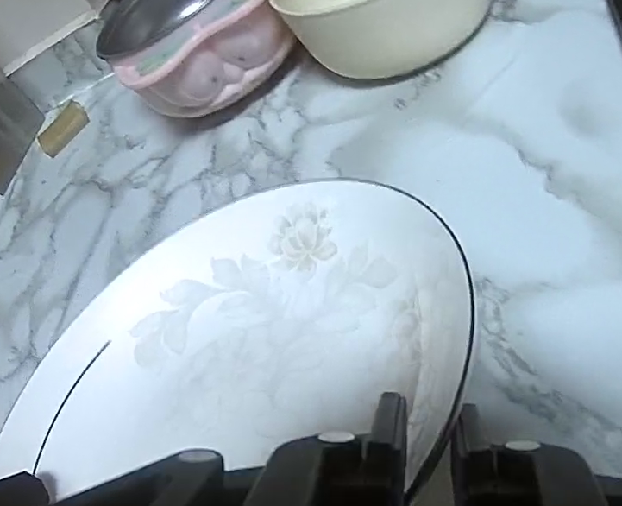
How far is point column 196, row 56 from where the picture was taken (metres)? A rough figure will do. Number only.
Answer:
0.32
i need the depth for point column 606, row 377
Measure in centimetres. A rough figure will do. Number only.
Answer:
18
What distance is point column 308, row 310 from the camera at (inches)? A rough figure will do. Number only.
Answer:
9
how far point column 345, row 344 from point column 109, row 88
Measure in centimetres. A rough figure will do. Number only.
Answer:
40
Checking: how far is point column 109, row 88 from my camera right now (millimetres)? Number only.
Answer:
512
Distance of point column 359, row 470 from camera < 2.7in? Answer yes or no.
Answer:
no
